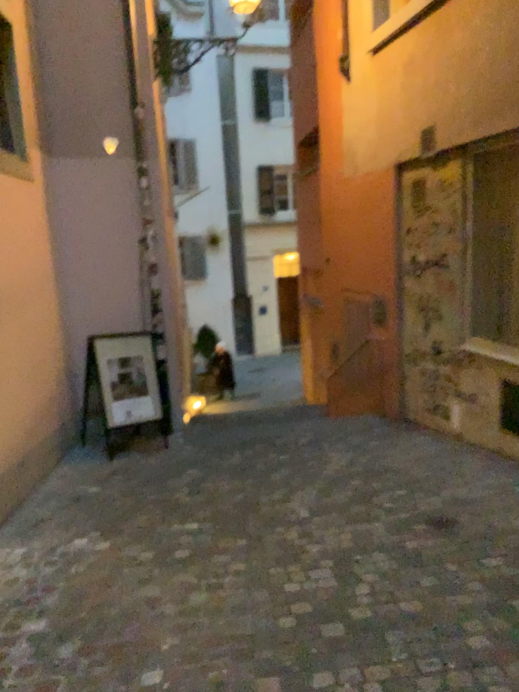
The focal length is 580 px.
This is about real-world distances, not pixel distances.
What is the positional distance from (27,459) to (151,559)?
1.80 metres

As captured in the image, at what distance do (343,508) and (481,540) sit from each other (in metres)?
0.90

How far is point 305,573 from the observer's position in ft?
9.30

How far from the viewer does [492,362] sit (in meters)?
4.46

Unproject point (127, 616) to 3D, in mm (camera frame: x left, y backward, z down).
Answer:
(578, -2537, 1223)

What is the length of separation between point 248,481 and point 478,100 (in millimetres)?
3280

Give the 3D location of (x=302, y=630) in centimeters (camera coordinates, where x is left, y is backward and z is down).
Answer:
(-18, -237, 120)

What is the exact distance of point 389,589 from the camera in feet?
8.55

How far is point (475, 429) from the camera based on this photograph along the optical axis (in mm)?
4625

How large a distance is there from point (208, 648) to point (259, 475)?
86.3 inches

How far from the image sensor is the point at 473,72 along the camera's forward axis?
423 cm

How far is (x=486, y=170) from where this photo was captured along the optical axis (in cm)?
453

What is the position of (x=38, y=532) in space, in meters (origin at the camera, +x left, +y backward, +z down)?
(1.34, -3.50, 1.18)

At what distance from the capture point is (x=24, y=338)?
14.8ft

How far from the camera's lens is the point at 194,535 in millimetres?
3381

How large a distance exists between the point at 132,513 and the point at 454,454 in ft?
8.14

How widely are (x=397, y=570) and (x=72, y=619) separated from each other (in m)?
1.51

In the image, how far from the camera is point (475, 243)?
482 cm
